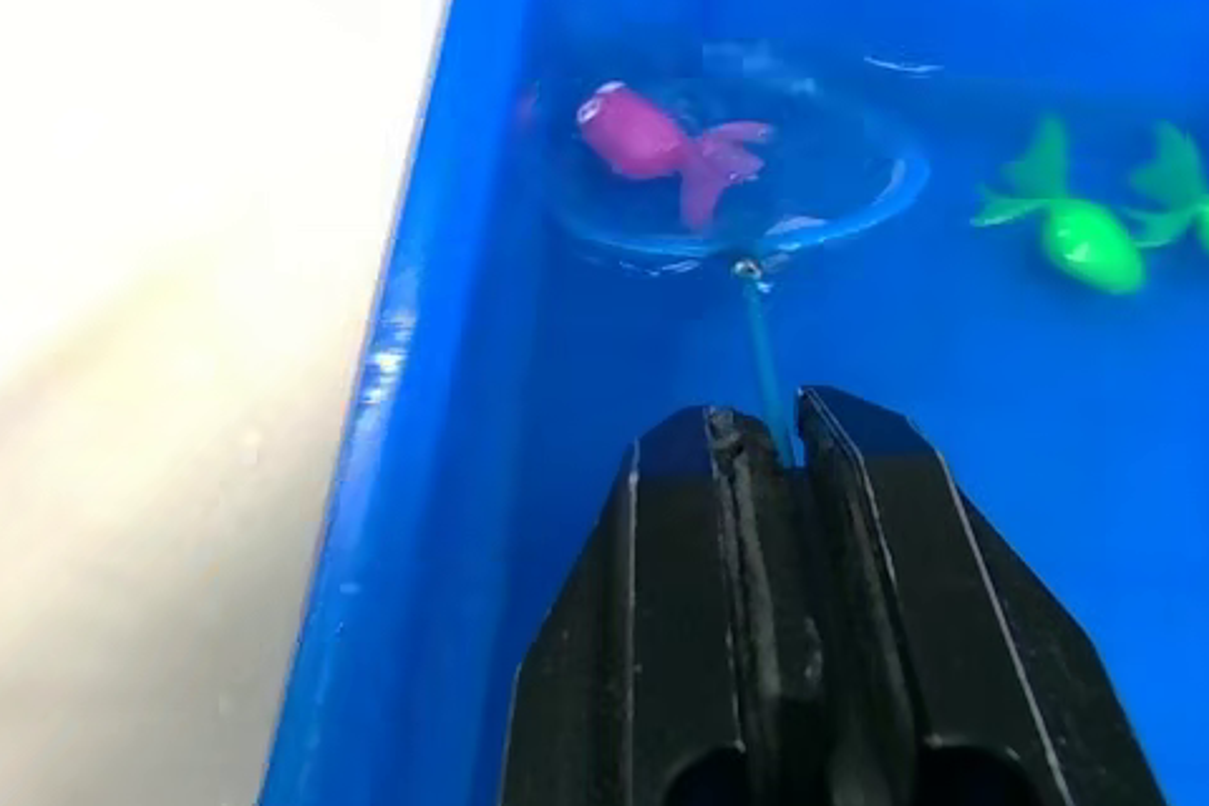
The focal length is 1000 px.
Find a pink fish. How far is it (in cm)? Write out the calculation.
Pixel: (653, 142)
Edges: (579, 133), (741, 180)
Apparent span = sqrt((741 - 579)**2 + (180 - 133)**2) = 169 px
True span ~ 3.3 cm
Depth = focal length * true span / apparent span = 1000 * 3.3 / 169 = 19.5 cm
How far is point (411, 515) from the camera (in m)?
0.097
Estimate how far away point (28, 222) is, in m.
0.211
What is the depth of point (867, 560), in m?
0.065
